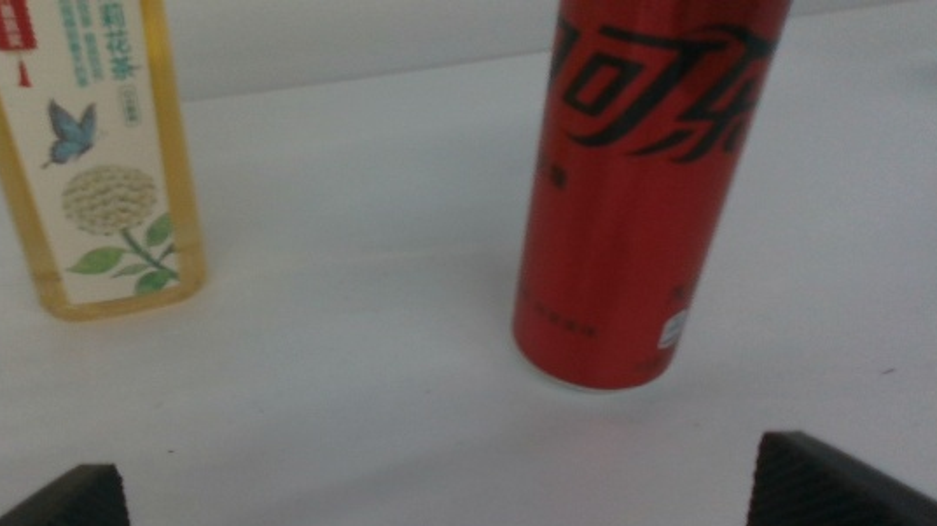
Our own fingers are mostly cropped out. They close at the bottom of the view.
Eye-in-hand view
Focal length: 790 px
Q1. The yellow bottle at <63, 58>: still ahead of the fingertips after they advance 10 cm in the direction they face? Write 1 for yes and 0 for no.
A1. 1

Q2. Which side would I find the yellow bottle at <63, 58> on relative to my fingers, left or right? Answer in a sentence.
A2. With respect to the fingers, the yellow bottle at <63, 58> is located on the left.

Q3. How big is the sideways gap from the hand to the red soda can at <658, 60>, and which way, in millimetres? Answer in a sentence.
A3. Relative to the jaws, the side-to-side position of the red soda can at <658, 60> is 54 mm to the right.

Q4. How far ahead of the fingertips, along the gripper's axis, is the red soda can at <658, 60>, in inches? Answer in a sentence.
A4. For the fingertips to be even with the red soda can at <658, 60>, the arm must advance 3.6 in.

